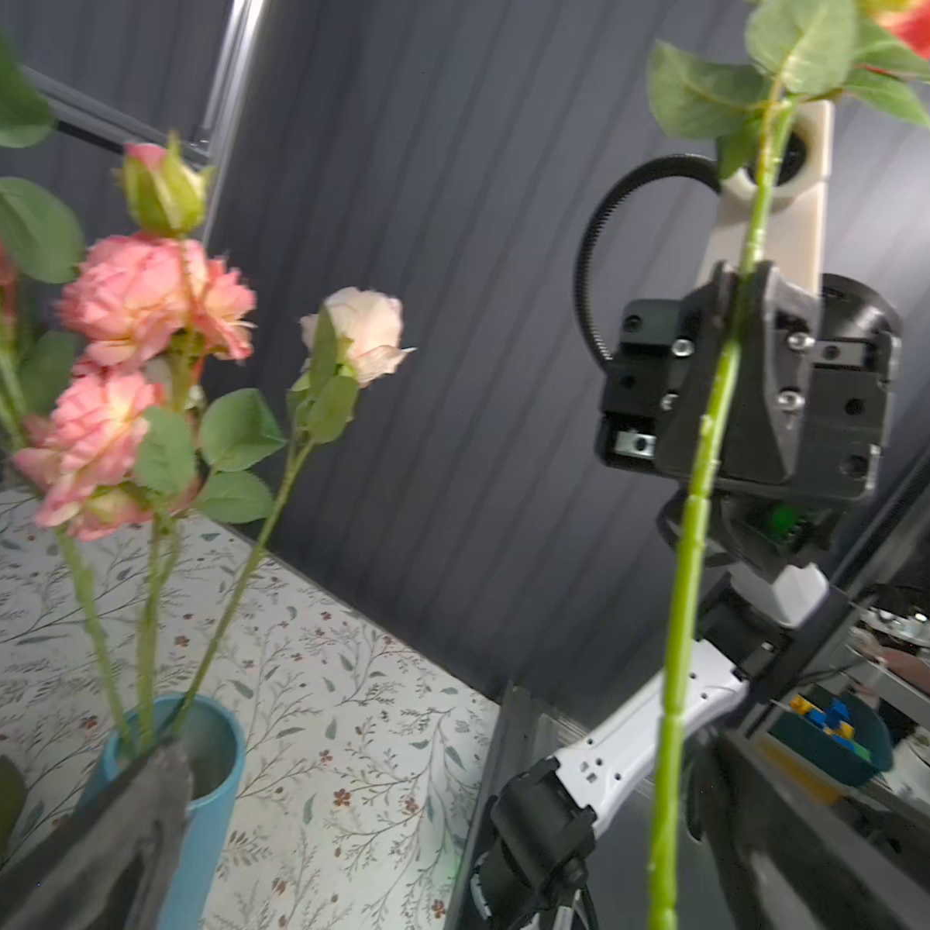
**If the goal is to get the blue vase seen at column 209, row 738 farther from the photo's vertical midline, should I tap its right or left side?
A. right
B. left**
A. right

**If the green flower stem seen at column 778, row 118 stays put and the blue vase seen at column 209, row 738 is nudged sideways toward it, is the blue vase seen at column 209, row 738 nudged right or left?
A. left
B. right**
B. right

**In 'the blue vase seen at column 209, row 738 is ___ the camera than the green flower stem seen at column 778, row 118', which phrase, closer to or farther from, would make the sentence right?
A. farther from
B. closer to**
A. farther from

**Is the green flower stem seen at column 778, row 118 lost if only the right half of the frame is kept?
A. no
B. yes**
A. no

